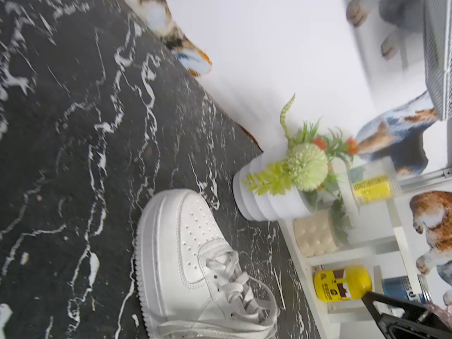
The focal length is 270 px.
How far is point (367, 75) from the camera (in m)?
0.522
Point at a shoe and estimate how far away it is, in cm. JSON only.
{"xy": [211, 328], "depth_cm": 25.3}
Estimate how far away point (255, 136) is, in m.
0.654
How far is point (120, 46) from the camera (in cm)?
34.3
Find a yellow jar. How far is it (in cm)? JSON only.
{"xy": [340, 285], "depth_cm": 65.1}
